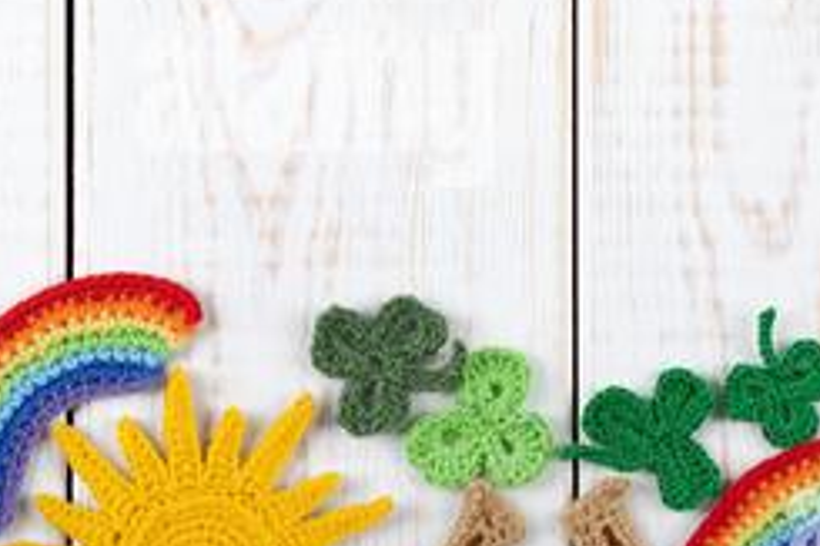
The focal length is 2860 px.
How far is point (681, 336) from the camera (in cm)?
113.1
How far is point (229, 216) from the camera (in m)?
1.12
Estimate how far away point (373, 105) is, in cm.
112.3
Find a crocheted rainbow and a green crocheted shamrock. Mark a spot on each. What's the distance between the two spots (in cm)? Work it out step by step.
Crocheted rainbow: pixel (38, 386), depth ≈ 111.5 cm
Green crocheted shamrock: pixel (654, 437), depth ≈ 112.5 cm
Gap across the image ≈ 24.2 cm
Depth gap = 112.5 − 111.5 = 1.0 cm
Distance = √(gap across the image² + depth gap²) = √(24.2² + 1.0²) = 24.2 cm
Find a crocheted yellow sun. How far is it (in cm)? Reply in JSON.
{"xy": [199, 517], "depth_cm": 111.8}
